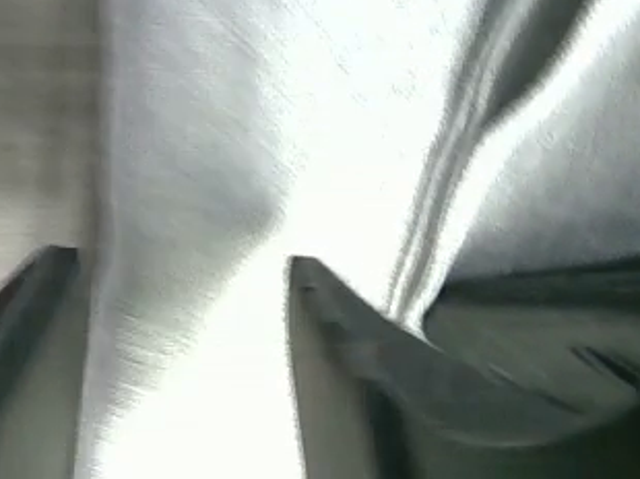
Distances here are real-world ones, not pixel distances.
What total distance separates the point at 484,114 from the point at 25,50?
0.346 feet

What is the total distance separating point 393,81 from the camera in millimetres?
181

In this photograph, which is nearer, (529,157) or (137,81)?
(137,81)

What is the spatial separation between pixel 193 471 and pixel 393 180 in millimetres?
95

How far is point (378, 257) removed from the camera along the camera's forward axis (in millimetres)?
208

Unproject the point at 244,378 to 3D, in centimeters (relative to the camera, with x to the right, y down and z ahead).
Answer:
(-2.0, 3.5, 21.0)

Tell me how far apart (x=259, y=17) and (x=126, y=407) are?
100 millimetres

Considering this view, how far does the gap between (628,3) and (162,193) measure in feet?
0.369

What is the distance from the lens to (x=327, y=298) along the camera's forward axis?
0.382ft

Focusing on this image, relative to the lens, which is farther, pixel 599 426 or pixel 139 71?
pixel 139 71

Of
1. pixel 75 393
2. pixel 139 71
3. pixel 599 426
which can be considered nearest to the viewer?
pixel 599 426

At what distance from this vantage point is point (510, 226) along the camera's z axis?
0.701ft

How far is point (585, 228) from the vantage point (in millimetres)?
222

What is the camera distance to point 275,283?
0.648 feet

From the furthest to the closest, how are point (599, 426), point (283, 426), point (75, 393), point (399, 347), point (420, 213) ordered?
point (283, 426) → point (420, 213) → point (75, 393) → point (399, 347) → point (599, 426)

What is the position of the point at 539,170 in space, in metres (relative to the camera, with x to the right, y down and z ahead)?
(0.053, -0.017, 0.208)

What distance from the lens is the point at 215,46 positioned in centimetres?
15.8

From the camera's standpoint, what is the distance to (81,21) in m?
0.144

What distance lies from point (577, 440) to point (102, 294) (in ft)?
0.477

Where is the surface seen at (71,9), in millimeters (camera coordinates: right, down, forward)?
(-46, -42, 142)

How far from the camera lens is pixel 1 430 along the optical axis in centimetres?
8.2

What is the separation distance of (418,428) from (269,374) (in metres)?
0.146

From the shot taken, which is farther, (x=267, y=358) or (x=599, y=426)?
(x=267, y=358)
